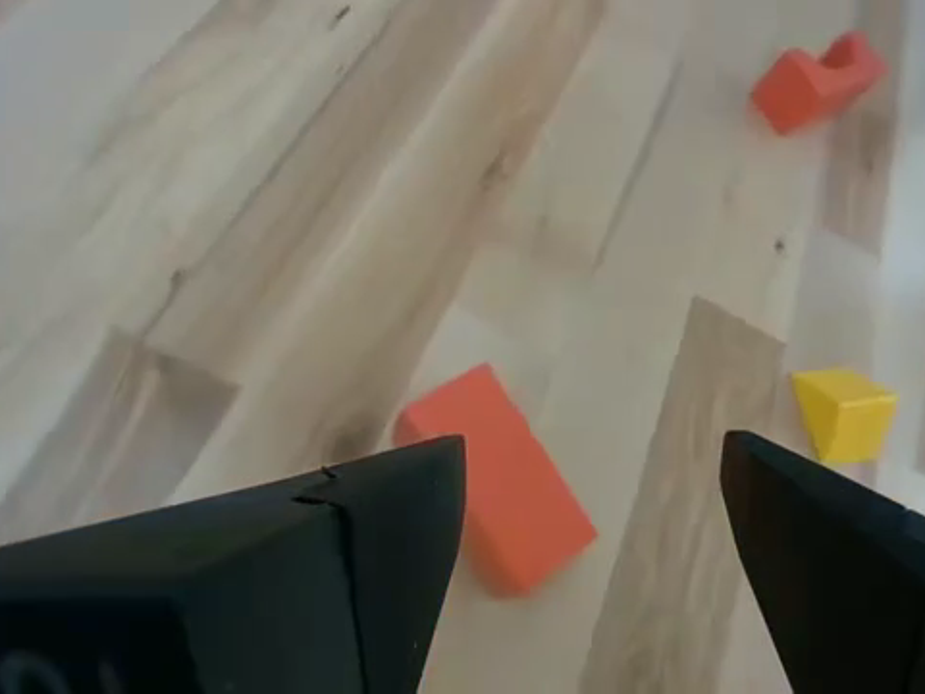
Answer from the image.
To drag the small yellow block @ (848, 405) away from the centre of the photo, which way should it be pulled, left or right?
right
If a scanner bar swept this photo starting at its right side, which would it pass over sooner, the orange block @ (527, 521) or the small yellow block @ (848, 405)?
the small yellow block
